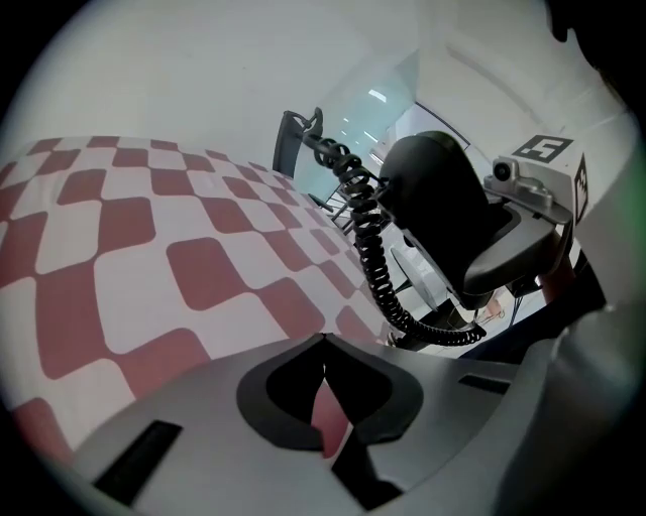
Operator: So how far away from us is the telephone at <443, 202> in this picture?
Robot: 61 mm
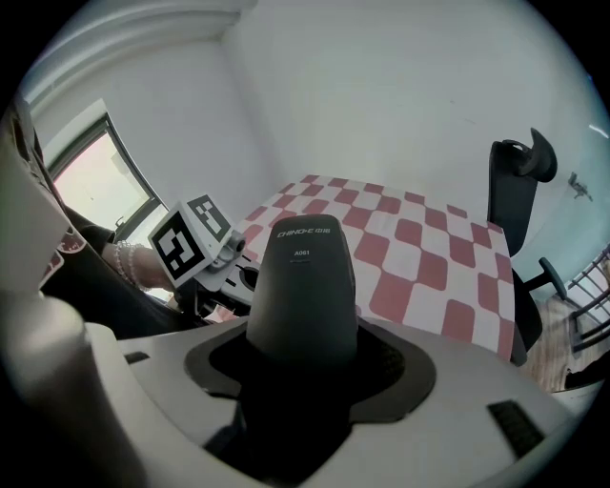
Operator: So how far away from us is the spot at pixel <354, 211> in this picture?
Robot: 398 mm
